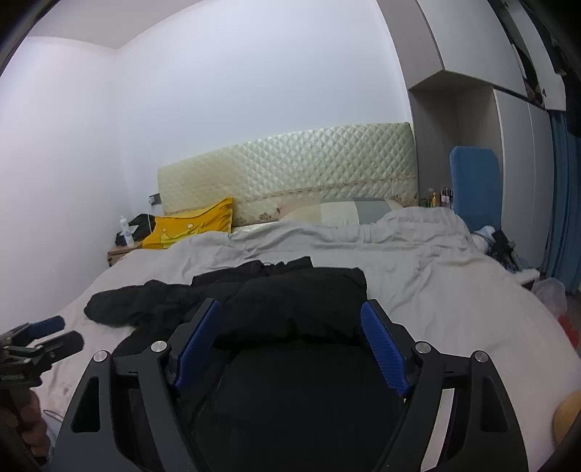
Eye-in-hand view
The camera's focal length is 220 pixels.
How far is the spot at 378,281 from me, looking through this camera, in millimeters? Around 547 millimeters.
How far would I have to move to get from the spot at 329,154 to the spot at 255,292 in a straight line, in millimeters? ~1040 millimeters
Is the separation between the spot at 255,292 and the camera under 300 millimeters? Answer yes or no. No.
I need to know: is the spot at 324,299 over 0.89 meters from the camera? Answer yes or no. No.
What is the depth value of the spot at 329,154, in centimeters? The spot at 329,154 sits about 120.8 centimeters away.
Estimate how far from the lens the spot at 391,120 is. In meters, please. Somewhere near 1.160 meters.
